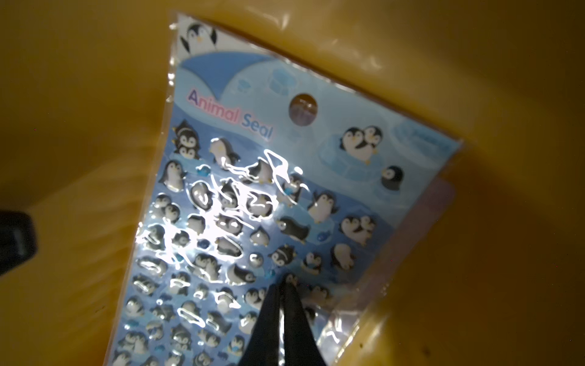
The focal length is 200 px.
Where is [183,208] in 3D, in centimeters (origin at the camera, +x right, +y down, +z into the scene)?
(-4.1, 1.1, 8.5)

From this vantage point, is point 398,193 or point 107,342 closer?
point 398,193

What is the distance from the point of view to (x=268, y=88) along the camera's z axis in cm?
6.9

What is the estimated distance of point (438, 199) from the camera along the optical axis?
2.81 inches

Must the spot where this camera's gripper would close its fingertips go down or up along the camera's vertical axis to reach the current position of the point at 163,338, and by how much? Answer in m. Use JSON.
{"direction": "down", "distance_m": 0.025}

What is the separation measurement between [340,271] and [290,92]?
0.219 feet

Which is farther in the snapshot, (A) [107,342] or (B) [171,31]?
(A) [107,342]

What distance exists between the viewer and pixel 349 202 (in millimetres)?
74

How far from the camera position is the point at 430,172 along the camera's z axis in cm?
6.8

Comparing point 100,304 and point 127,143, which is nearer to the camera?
point 127,143

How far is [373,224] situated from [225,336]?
0.084m

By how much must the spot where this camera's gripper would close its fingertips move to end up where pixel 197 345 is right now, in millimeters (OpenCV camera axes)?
(-43, 26, 7)

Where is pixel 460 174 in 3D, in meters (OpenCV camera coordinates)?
(0.058, -0.002, 0.067)

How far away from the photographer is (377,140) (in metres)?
0.068

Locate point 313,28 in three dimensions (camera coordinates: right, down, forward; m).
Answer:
(0.010, -0.044, 0.064)

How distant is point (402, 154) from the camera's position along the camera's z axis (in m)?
0.068

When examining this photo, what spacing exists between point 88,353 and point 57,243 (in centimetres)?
7.1

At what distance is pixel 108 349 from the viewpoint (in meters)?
0.110

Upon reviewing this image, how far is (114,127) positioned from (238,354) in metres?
0.107

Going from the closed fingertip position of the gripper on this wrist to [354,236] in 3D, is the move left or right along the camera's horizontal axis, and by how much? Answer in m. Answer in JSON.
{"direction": "right", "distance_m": 0.026}

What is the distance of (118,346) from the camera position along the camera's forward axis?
10.9cm

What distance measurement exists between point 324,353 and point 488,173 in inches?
2.78

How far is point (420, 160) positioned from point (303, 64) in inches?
1.89

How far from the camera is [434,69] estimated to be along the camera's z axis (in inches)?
2.39

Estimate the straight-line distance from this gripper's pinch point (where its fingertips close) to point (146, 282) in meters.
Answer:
0.066
